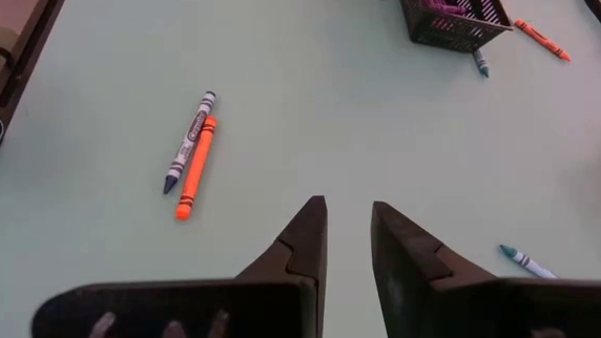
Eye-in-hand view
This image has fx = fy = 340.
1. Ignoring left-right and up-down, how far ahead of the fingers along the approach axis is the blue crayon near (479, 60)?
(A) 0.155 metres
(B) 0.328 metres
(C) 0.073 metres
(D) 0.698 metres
(B)
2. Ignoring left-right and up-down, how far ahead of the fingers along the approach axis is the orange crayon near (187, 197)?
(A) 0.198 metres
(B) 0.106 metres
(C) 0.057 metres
(B)
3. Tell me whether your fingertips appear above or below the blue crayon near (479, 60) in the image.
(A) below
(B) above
(A)
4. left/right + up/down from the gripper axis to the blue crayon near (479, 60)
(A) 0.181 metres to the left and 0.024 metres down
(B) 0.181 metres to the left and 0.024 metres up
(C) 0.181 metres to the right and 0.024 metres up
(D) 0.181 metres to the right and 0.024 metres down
(C)
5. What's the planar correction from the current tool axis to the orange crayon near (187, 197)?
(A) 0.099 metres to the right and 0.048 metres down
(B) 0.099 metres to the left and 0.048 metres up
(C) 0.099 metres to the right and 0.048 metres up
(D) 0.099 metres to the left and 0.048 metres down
(D)
